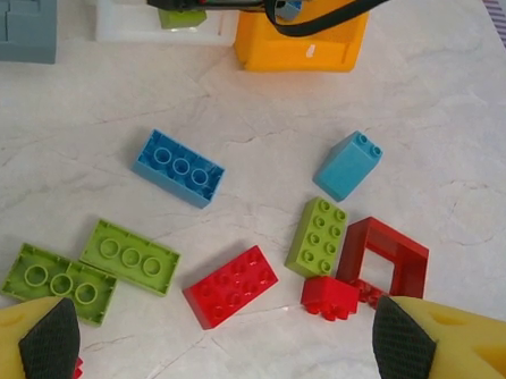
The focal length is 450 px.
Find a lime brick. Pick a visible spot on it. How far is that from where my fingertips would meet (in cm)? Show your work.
Where the fingertips would meet: pixel (226, 322), depth ~ 9.3 cm
Lime brick: pixel (321, 228), depth ~ 36.5 cm
Forward = object depth - fingertip depth = 36.5 - 9.3 = 27.2 cm
Right of the fingertips ~ 8.0 cm
Down from the fingertips ~ 2.6 cm
Distance = sqrt(forward**2 + right**2 + down**2) = sqrt(27.2**2 + 8.0**2 + 2.6**2) = 28.5 cm
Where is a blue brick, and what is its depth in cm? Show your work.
Position in the image: (173, 166)
Edges: (143, 149), (215, 191)
Size in pixels = sqrt((215 - 143)**2 + (191 - 149)**2) = 83 px
Real size ~ 6.4 cm
Depth = focal length * real size / size in pixels = 450 * 6.4 / 83 = 34.7 cm
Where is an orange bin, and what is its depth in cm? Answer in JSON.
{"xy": [263, 49], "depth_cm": 38.6}
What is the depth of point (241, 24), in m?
0.395
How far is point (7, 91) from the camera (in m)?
0.330
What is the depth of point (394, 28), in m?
0.544
